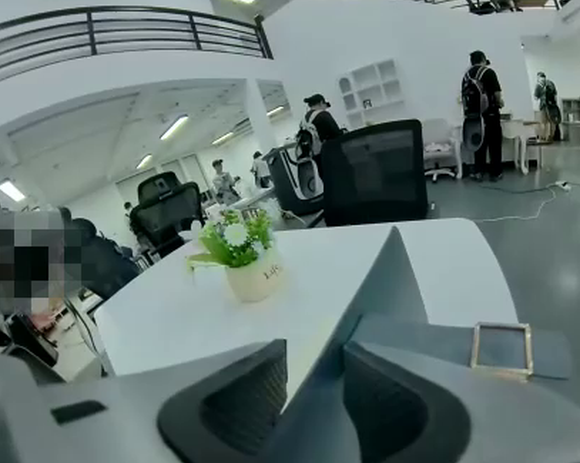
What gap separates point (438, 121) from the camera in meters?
2.497

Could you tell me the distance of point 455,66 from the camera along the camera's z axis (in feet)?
6.668

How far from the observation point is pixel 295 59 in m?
3.340

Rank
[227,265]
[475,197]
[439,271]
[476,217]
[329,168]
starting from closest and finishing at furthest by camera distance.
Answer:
[439,271], [227,265], [329,168], [476,217], [475,197]

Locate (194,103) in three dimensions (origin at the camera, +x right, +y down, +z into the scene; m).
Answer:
(-1.944, -2.544, 3.800)

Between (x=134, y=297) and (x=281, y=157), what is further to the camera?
(x=281, y=157)

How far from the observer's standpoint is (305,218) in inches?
127.78

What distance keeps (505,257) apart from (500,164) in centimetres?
181.6

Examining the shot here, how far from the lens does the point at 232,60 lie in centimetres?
290.0

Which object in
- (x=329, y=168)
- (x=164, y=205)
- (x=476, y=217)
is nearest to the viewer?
(x=329, y=168)

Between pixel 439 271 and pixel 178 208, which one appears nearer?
pixel 439 271

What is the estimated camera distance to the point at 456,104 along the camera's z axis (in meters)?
2.262

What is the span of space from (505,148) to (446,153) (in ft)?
3.279

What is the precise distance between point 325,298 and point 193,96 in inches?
175.39

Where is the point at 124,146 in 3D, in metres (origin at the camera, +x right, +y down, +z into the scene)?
(-3.697, -1.887, 4.036)

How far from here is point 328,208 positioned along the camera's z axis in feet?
3.384

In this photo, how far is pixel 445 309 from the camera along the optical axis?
0.234 m

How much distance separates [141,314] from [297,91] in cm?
428.5

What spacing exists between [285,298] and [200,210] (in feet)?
4.737

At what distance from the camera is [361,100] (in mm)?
3014

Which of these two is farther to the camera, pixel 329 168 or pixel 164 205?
pixel 164 205

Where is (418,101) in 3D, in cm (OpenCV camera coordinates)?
(183.2, -193.3, 253.4)

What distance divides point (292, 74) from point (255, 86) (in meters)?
0.824
